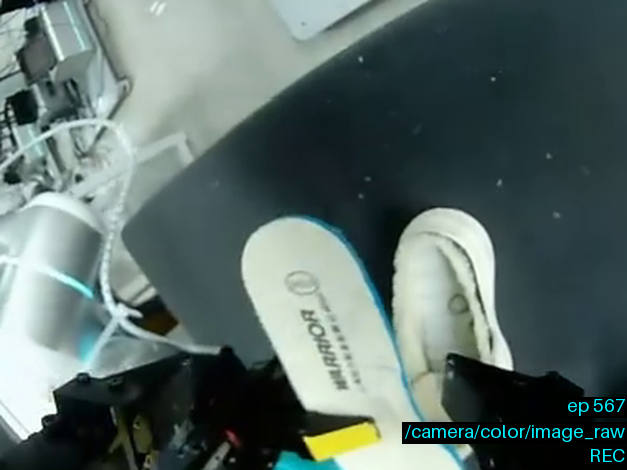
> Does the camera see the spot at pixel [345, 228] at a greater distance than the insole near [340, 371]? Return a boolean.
true
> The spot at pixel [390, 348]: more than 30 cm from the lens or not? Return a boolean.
false
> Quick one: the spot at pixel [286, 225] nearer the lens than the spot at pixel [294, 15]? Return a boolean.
true
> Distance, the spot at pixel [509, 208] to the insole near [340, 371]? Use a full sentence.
The insole near [340, 371] lies at a distance from the spot at pixel [509, 208] of about 18.1 cm.
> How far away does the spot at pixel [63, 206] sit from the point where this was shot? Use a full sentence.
In this image, the depth of the spot at pixel [63, 206] is roughly 27.0 cm.
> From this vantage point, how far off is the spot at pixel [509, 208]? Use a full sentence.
From the lens, the spot at pixel [509, 208] is about 24.0 cm away.
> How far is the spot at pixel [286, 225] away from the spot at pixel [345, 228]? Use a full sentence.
The direct distance between the spot at pixel [286, 225] and the spot at pixel [345, 228] works out to 19.8 cm.
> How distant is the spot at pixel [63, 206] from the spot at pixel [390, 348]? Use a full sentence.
The vector from the spot at pixel [390, 348] to the spot at pixel [63, 206] has a length of 31.0 cm.
